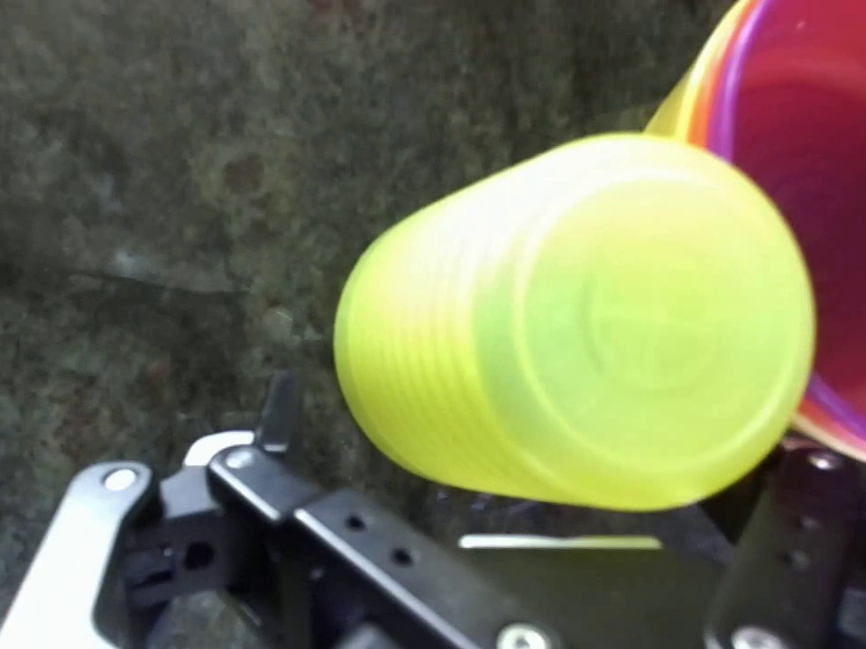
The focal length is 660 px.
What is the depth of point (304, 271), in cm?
17.3
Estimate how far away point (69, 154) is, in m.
0.17
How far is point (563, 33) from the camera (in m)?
0.19
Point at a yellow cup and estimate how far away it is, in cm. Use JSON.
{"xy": [573, 321], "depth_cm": 9.7}
